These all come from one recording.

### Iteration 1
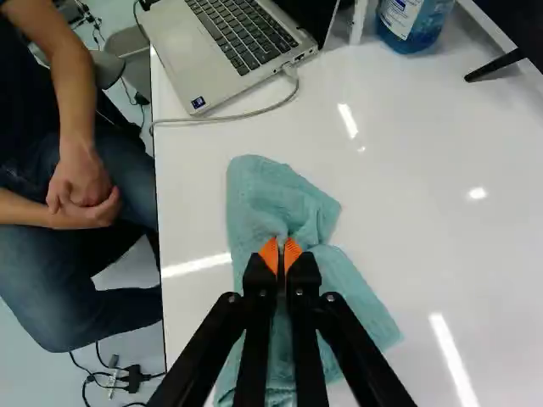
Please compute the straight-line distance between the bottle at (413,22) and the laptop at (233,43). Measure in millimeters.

259 millimetres

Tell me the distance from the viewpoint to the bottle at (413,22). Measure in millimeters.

252 millimetres


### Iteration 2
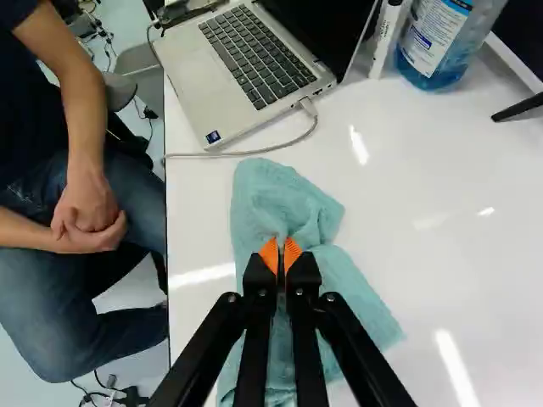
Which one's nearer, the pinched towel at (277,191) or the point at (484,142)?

the pinched towel at (277,191)

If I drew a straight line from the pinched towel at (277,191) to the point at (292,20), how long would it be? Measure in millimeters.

324 millimetres

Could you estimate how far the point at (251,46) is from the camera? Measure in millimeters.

346 millimetres

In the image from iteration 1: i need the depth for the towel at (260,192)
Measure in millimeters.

214 millimetres


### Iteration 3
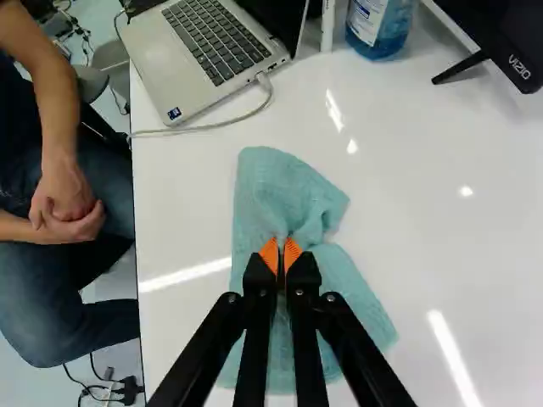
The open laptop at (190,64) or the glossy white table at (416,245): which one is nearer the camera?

the glossy white table

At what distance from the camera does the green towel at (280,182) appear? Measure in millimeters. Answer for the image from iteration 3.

194 millimetres

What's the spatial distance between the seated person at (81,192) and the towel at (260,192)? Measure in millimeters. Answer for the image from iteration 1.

411 millimetres

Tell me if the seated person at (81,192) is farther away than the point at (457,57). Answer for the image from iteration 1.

yep

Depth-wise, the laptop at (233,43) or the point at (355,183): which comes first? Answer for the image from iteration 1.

the point at (355,183)

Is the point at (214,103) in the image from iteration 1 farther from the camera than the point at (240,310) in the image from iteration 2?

yep

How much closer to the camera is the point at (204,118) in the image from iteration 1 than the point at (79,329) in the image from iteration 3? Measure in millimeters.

196 millimetres

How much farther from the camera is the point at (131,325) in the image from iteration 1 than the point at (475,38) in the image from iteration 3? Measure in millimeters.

412 millimetres

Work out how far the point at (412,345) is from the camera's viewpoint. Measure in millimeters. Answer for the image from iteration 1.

182 millimetres

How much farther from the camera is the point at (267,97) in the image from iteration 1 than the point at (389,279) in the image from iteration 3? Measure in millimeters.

94 millimetres

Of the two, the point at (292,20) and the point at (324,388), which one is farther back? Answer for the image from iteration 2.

the point at (292,20)

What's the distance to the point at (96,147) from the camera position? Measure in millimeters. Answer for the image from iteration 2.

408 millimetres

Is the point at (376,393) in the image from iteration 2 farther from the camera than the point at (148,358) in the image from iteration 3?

nope

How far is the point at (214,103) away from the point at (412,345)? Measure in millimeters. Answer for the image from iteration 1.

371 millimetres

